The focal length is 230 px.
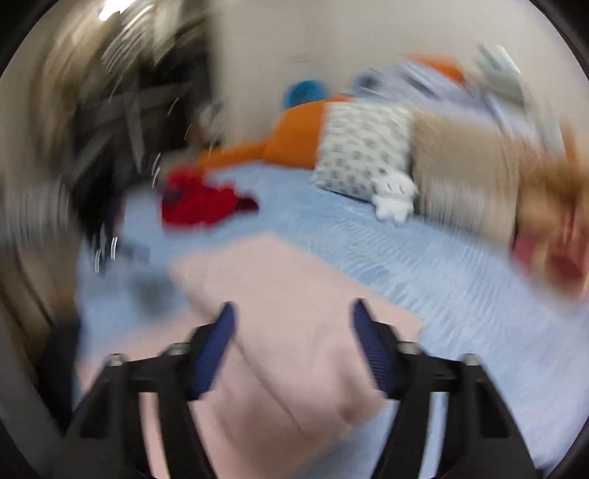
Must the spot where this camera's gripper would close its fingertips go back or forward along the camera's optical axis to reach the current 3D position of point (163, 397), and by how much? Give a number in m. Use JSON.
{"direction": "back", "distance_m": 0.076}

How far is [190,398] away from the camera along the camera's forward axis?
0.219ft

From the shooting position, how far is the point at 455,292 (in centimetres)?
34.7

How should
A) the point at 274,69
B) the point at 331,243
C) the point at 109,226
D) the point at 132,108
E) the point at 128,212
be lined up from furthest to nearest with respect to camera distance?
the point at 132,108 → the point at 274,69 → the point at 128,212 → the point at 331,243 → the point at 109,226

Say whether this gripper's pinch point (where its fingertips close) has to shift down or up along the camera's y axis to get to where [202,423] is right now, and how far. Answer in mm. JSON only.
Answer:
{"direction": "down", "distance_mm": 168}

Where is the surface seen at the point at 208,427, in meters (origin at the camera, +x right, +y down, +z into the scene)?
(-0.097, 0.206, 0.185)

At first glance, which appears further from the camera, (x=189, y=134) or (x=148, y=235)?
(x=189, y=134)

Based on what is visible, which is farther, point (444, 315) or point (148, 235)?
point (148, 235)

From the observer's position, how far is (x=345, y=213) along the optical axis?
67.0cm

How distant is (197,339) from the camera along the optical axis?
8.6cm

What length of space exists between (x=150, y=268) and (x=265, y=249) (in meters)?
0.364

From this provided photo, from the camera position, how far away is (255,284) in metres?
0.289

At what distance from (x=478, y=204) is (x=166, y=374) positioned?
674 mm

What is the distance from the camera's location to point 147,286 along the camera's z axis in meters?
0.441

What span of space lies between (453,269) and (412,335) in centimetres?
29.7

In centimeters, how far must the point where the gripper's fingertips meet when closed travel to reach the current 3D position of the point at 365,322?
4.3

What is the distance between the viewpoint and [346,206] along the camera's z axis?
710 millimetres

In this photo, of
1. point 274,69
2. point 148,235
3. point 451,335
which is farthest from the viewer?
point 274,69

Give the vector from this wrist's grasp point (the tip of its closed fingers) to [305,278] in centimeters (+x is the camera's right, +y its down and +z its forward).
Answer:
(1.4, 0.5, 16.6)

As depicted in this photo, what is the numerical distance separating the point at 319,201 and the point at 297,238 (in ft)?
0.815

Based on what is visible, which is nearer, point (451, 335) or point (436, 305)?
point (451, 335)

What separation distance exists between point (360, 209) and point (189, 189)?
57.2 cm

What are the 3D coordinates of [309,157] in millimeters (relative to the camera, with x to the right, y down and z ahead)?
(78, -435, 1067)

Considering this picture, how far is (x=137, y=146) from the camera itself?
203.1cm

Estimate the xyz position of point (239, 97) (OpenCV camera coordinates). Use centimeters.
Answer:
(-37.2, -100.7, 127.9)

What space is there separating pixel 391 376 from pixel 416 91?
3.209ft

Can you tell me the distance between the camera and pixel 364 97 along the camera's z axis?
853 mm
